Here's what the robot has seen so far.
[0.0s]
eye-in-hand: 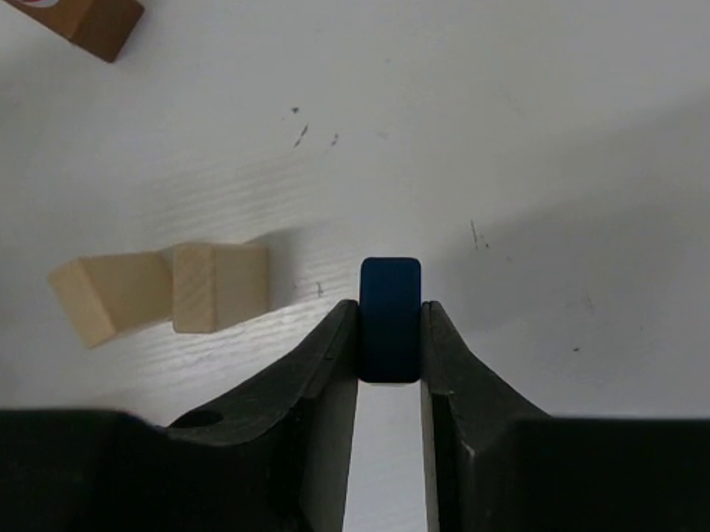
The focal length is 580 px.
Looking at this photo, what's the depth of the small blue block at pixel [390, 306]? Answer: 13.8 centimeters
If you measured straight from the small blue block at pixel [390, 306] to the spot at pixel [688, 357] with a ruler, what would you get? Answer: 16.0 centimeters
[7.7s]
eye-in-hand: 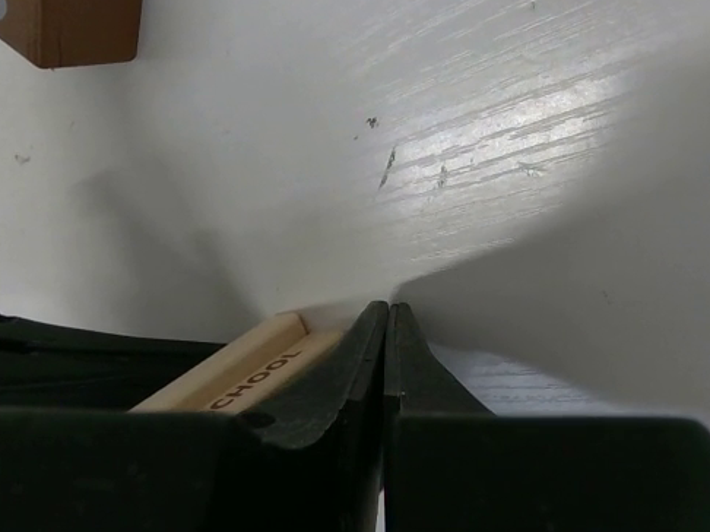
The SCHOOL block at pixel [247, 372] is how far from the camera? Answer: 15.3 centimeters
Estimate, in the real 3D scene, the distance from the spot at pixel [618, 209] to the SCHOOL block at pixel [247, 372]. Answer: 9.9 centimeters
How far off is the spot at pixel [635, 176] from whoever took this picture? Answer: 10.4 centimeters
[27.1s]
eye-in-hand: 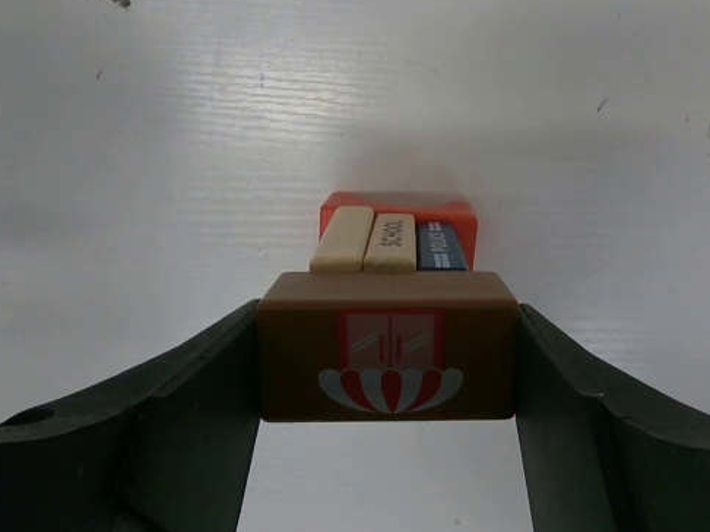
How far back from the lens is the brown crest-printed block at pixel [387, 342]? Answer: 12.9 centimeters
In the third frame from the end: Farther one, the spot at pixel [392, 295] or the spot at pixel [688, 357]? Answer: The spot at pixel [688, 357]
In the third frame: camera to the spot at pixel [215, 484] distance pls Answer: 11.0 centimeters
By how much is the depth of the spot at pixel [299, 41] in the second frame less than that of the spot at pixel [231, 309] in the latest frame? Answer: 12.4 centimeters
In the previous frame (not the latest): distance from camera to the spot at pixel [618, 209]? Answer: 10.8 centimeters
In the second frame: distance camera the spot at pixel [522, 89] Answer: 11.1 centimeters
